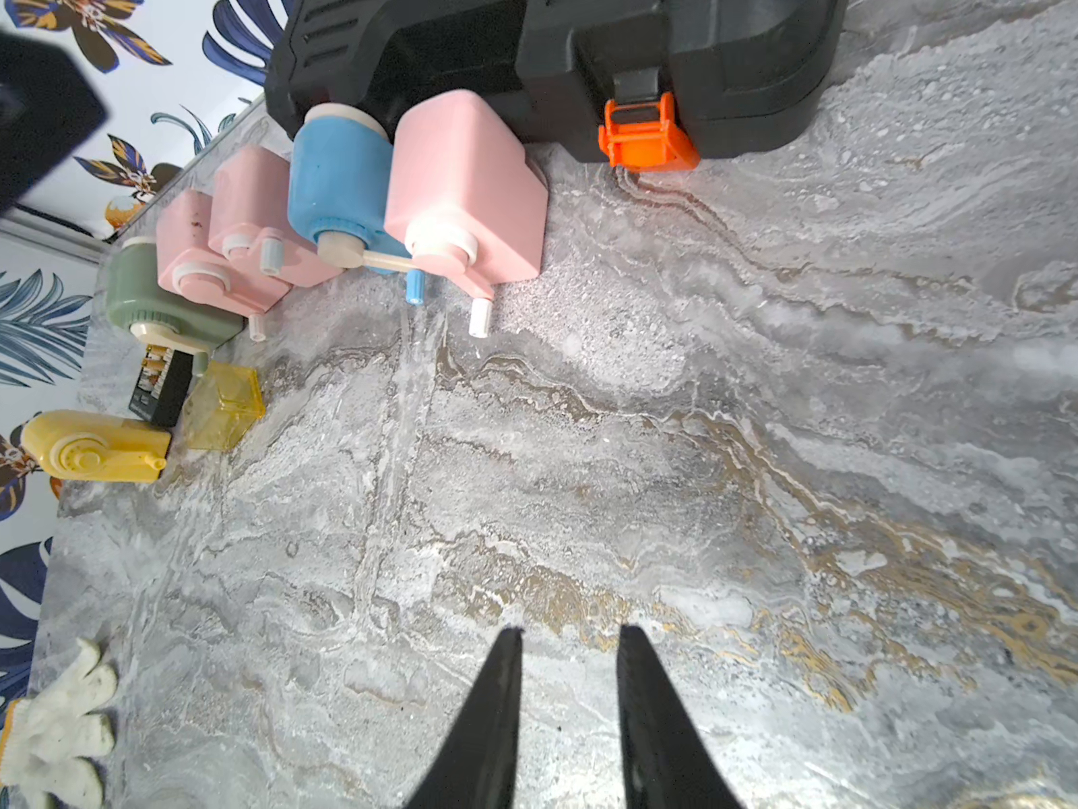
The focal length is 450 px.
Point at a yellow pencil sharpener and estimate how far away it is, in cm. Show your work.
Location: (97, 449)
Edges: (90, 480), (99, 414)
Size in pixels = sqrt((99 - 90)**2 + (480 - 414)**2) = 67 px
Actual size ~ 5.9 cm
Distance from the camera = focal length * actual size / size in pixels = 450 * 5.9 / 67 = 39.6 cm
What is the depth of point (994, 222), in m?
0.174
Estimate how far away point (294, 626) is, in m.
0.313
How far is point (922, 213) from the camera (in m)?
0.185
